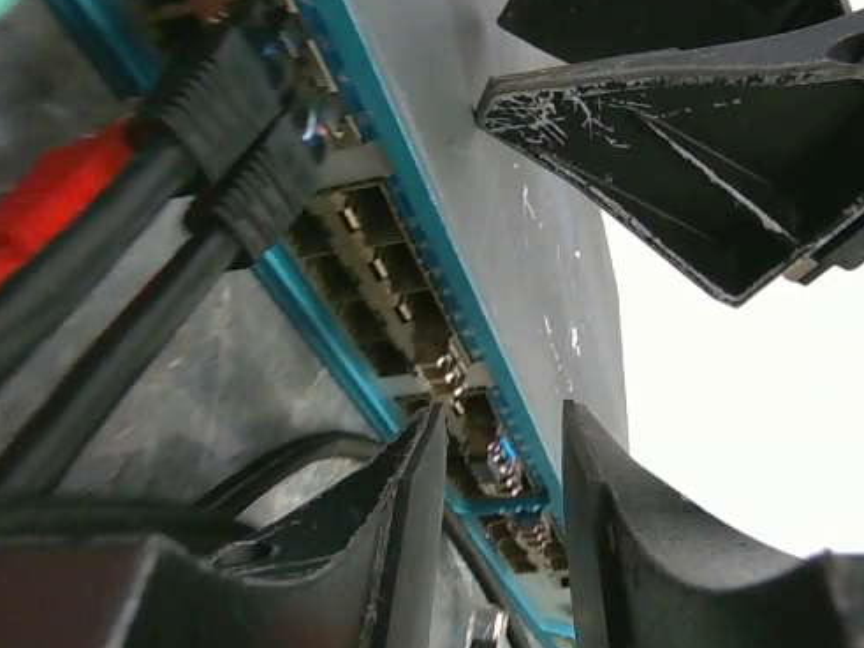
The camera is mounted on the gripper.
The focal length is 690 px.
Query: Is the red plug seen at (71, 175) less than 6.1 in from the gripper's fingertips?
Result: yes
